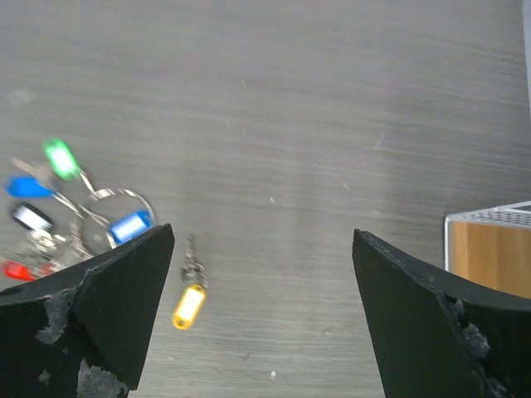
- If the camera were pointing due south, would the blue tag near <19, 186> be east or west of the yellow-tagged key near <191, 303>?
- East.
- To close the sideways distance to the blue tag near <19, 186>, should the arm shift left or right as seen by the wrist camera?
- Left.
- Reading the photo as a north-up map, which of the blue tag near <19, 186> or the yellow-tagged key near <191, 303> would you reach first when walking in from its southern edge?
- The yellow-tagged key.
